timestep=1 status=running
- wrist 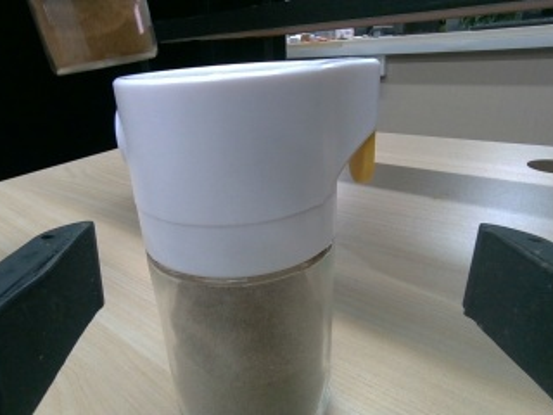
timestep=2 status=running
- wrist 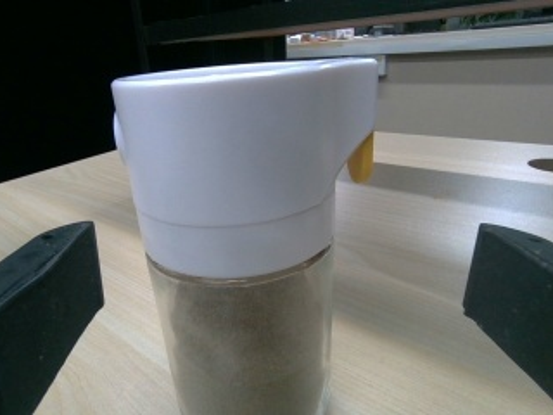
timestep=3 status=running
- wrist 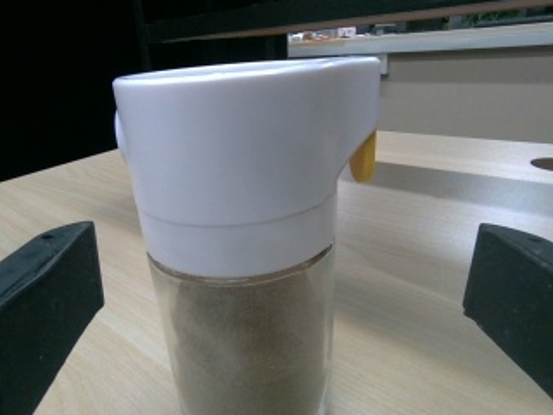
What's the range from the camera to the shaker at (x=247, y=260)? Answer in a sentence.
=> The camera sees the shaker at (x=247, y=260) at a depth of 11.3 centimeters.
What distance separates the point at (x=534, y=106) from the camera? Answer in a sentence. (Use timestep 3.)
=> The estimated depth of the point at (x=534, y=106) from the camera is 142.1 centimeters.
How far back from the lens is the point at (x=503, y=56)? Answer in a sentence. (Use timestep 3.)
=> The picture puts the point at (x=503, y=56) at a depth of 142.1 centimeters.
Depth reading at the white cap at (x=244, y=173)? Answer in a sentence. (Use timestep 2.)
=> The white cap at (x=244, y=173) lies at roughly 10.0 centimeters from the camera.
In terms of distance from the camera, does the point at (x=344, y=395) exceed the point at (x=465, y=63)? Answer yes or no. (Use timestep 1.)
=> No
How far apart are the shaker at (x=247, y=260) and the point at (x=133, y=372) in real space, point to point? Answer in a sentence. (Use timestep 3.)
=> Taking depth into account, the shaker at (x=247, y=260) and the point at (x=133, y=372) are 15.6 centimeters apart.
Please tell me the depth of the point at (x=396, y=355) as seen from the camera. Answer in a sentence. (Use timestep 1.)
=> The camera sees the point at (x=396, y=355) at a depth of 22.3 centimeters.
